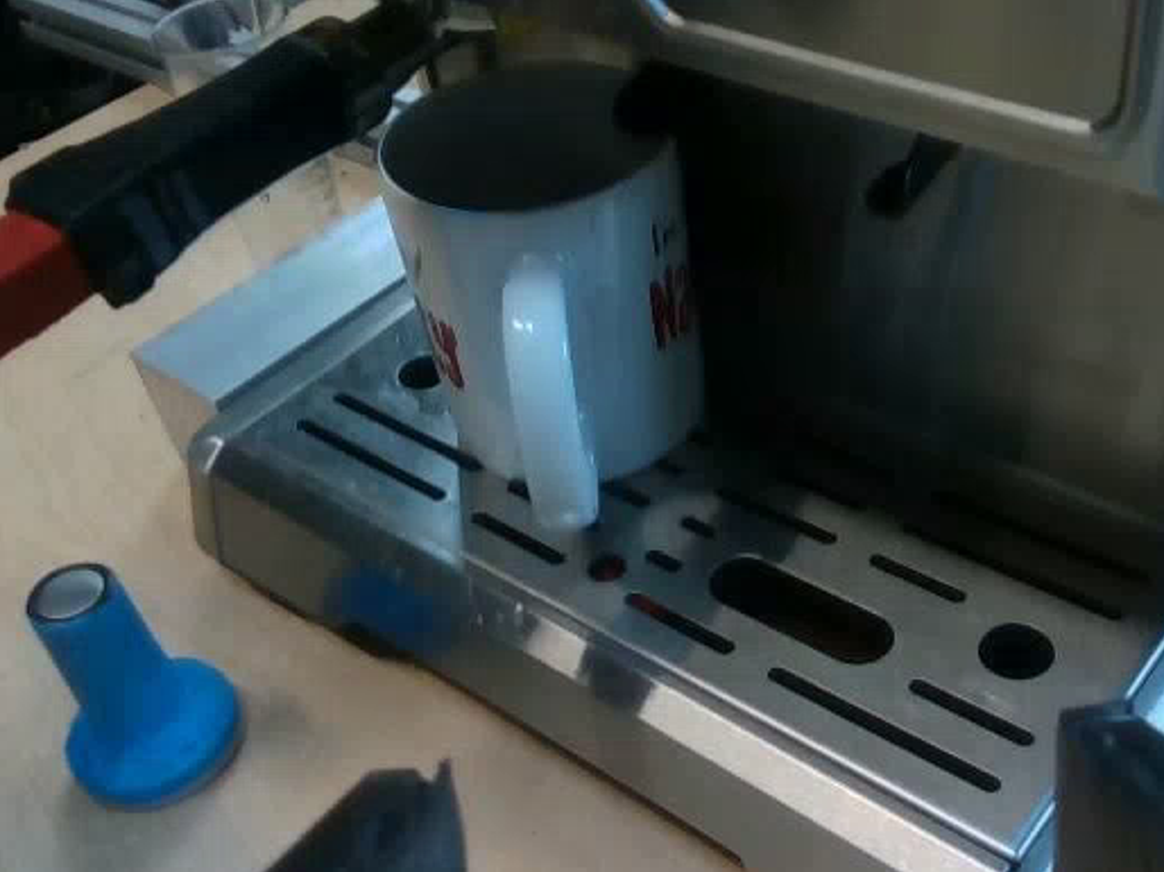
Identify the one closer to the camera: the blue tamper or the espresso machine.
the espresso machine
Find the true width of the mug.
about 0.075 metres
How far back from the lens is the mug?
about 0.346 metres
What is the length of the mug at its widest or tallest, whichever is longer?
about 0.119 metres
